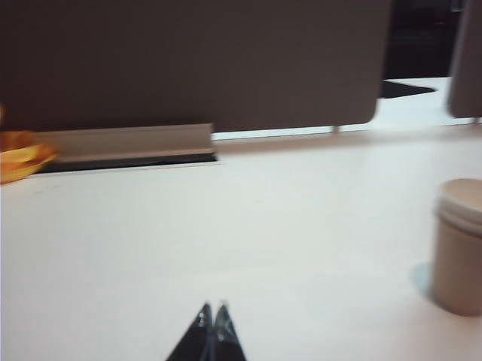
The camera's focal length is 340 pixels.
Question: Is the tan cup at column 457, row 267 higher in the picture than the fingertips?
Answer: Yes.

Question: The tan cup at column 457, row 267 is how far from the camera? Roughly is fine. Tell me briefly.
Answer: Roughly 31 cm.

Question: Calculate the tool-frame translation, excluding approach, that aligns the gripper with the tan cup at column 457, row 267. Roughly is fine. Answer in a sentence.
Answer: It's 20 cm to the right and 14 cm down.

